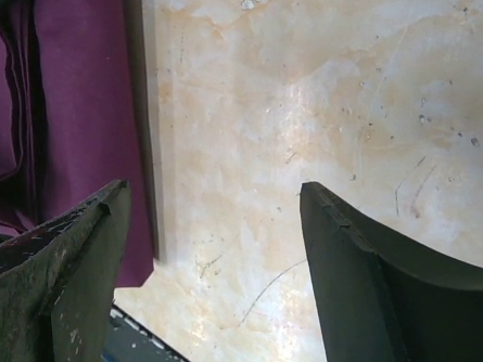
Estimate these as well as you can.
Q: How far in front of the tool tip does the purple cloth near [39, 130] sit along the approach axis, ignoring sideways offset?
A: Around 9.6 centimetres.
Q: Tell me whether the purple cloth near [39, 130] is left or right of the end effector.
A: Left.
